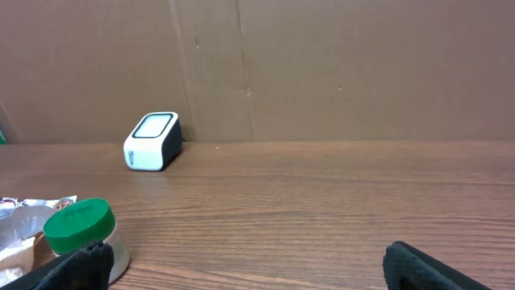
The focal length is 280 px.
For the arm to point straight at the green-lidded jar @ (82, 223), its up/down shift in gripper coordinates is 0.120 m down.
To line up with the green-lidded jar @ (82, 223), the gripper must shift left.
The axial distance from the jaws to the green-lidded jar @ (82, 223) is 0.163 m.
